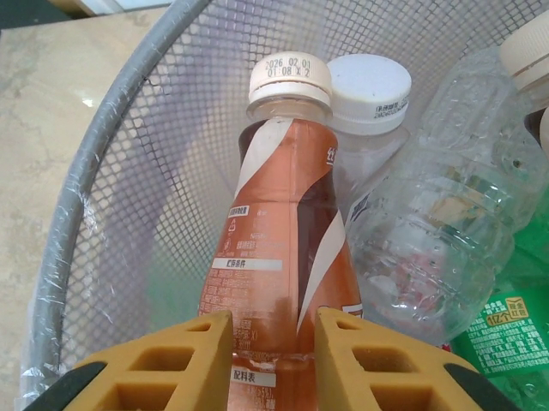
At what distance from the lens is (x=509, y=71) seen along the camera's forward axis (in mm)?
125

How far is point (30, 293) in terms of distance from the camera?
0.479 m

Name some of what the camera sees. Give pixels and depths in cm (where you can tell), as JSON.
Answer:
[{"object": "round grey mesh bin", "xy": [95, 180]}, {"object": "cream cap", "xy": [290, 76], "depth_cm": 11.8}]

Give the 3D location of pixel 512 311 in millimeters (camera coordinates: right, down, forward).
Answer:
(105, 47, 146)

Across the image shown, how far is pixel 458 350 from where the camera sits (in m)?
0.158

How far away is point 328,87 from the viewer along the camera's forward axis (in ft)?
0.408

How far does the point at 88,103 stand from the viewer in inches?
20.34

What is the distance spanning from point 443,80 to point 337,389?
0.465ft

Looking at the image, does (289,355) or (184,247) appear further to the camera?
(184,247)

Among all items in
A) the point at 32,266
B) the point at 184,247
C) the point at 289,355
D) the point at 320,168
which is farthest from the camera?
the point at 32,266

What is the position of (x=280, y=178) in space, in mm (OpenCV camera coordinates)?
(3, -8, 112)

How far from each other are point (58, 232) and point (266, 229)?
0.209 ft

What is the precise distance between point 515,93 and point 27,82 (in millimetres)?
699

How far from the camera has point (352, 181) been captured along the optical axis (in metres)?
0.149

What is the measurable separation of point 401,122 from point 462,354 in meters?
0.111

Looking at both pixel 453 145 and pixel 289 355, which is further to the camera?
pixel 453 145

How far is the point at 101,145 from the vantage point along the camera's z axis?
107mm

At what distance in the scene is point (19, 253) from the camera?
1.643ft
